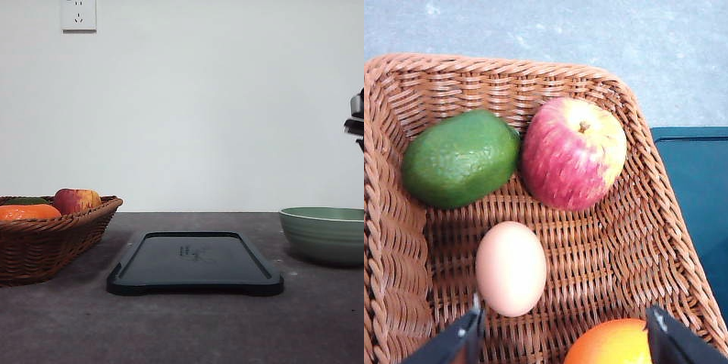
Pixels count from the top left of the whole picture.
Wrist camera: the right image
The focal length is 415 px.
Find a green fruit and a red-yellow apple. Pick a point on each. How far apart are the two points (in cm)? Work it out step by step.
Green fruit: pixel (461, 159), depth ≈ 25.1 cm
Red-yellow apple: pixel (573, 152), depth ≈ 25.9 cm
Difference in the image plane ≈ 6.8 cm
Depth difference = 25.9 − 25.1 = 0.8 cm
Distance = √(difference in the image plane² + depth difference²) = √(6.8² + 0.8²) = 6.8 cm
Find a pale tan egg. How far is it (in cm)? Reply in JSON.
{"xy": [510, 268], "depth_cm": 24.3}
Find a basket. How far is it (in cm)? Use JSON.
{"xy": [384, 238], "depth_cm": 22.1}
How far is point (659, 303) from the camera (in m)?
0.28
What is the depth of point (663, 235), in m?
0.28
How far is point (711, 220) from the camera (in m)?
0.37
